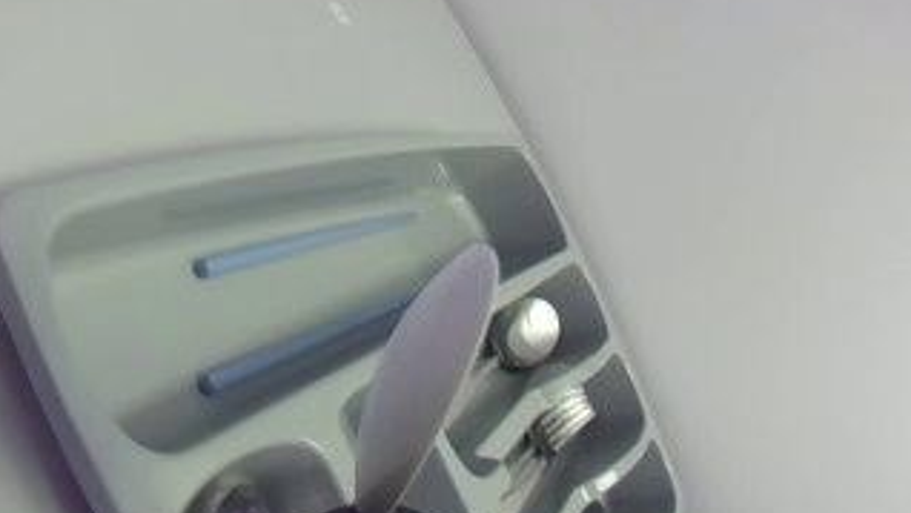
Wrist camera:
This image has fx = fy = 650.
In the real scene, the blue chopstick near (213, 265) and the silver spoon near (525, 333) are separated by 220 mm, point to point.
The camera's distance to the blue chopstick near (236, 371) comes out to 228 mm.
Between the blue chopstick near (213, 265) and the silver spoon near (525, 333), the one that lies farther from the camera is the silver spoon.
